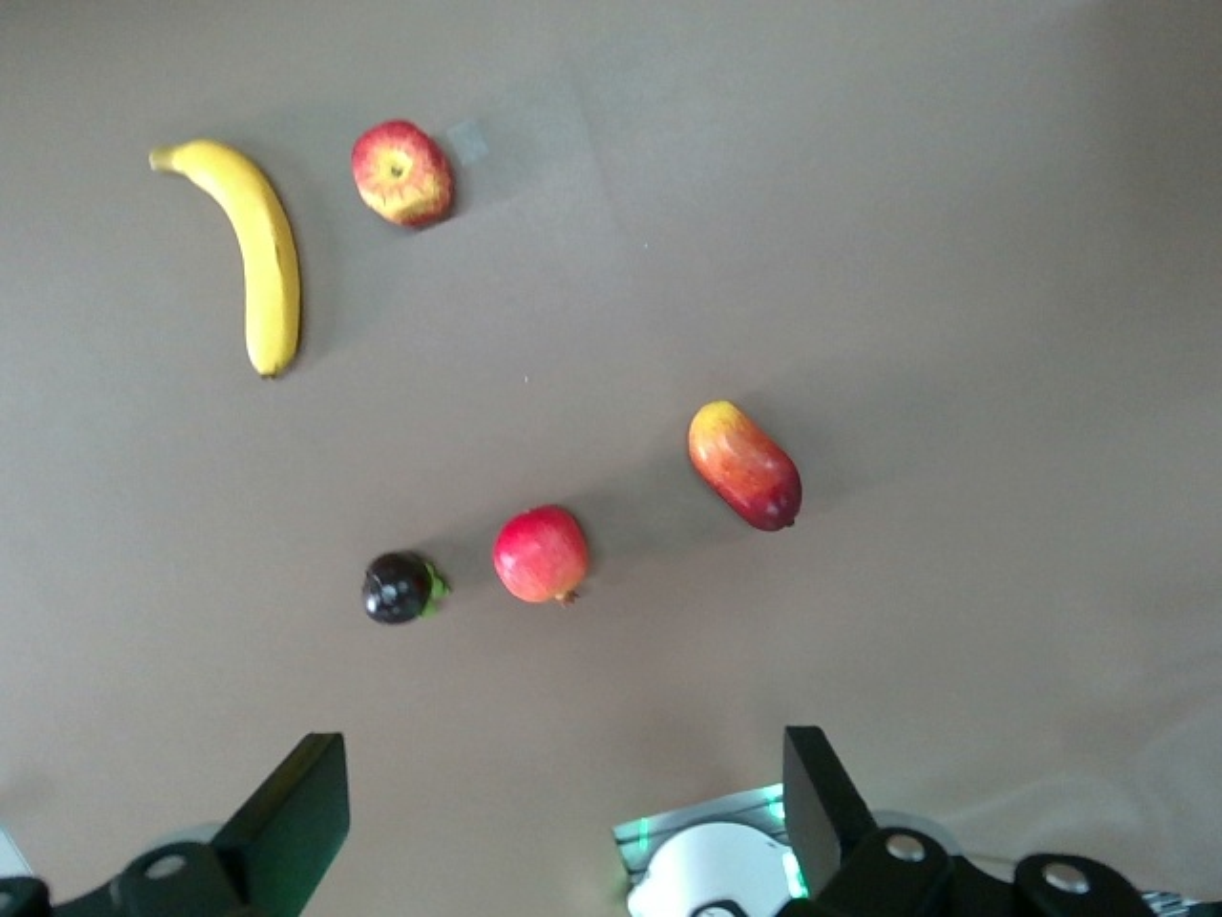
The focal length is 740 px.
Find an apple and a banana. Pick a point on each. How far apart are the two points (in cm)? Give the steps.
Apple: pixel (401, 167), depth ≈ 53.0 cm
Banana: pixel (214, 167), depth ≈ 56.8 cm
Difference in the image plane ≈ 15.7 cm
Depth difference = 56.8 − 53.0 = 3.8 cm
Total distance = √(difference in the image plane² + depth difference²) = √(15.7² + 3.8²) = 16.2 cm
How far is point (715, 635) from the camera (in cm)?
68.5
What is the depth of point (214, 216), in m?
0.598
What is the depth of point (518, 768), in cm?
72.1
